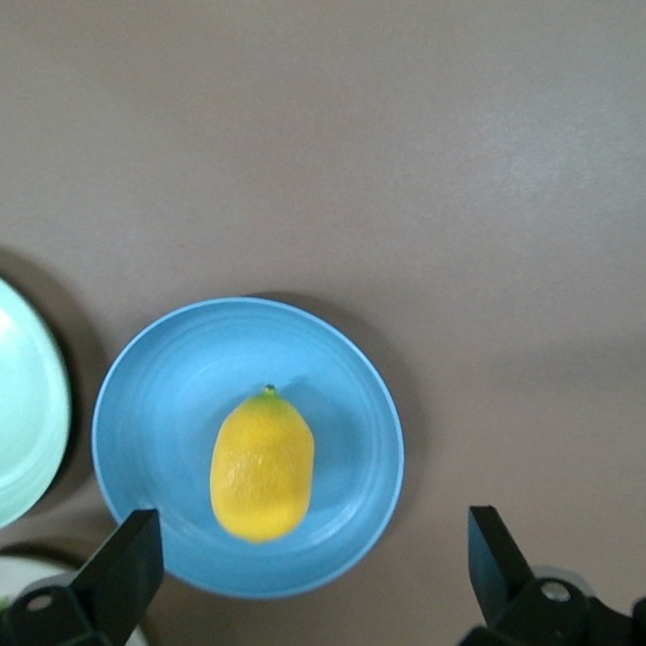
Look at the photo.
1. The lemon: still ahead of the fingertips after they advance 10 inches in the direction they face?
no
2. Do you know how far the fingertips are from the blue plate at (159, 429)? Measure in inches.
8.2
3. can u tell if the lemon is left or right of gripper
left
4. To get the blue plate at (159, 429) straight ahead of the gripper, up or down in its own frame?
down
